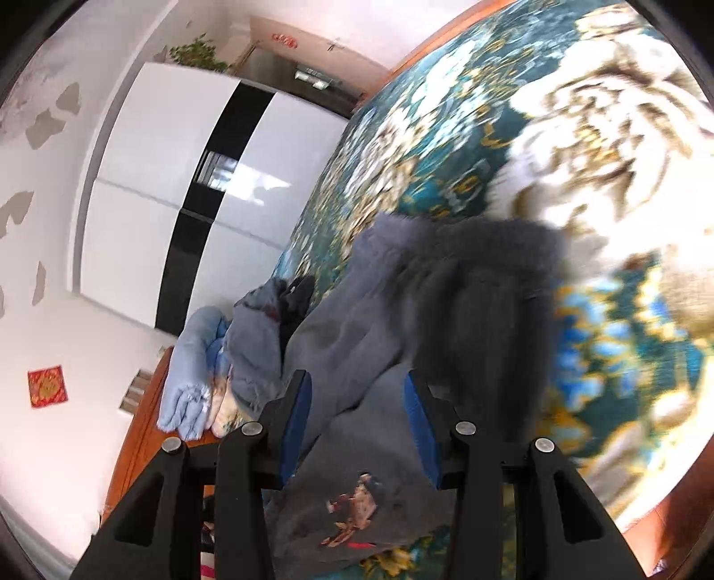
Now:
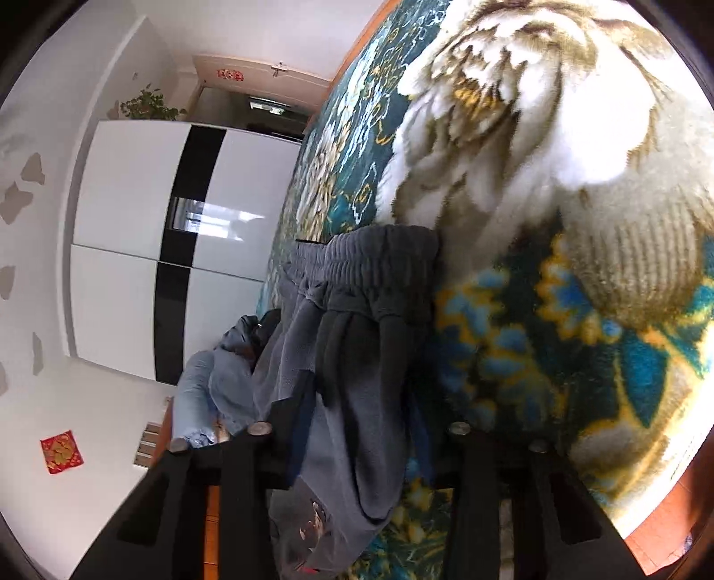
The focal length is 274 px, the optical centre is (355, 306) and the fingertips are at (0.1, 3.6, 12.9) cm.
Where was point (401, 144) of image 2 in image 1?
[521, 154]
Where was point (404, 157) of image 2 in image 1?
[525, 166]
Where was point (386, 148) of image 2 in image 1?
[498, 152]
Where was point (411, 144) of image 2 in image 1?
[534, 158]
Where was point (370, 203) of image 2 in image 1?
[478, 195]
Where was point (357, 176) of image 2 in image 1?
[455, 166]
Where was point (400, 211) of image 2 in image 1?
[523, 212]
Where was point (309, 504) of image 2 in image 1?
[353, 476]
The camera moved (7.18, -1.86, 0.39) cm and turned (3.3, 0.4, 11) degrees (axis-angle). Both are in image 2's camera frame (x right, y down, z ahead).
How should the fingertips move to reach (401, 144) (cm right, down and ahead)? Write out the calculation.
Same point in image 1: (521, 154)
Lens distortion: too large to triangulate
Estimated depth ~ 16.6 cm
Right of the camera ~ 3.2 cm
Down from the camera ~ -11.4 cm
Offset = (right, down, depth) - fingertips = (3.2, -11.4, 16.6) - (0.1, 3.6, 12.9) = (3.1, -15.0, 3.7) cm
Between the fingers? no
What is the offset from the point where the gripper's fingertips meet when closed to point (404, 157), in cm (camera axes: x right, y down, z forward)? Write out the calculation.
Same point in image 1: (525, 166)
Lens distortion: too large to triangulate
Estimated depth ~ 15.9 cm
Right of the camera ~ 3.2 cm
Down from the camera ~ -9.8 cm
Offset = (right, down, depth) - fingertips = (3.2, -9.8, 15.9) - (0.1, 3.6, 12.9) = (3.1, -13.4, 3.0) cm
Between the fingers? no
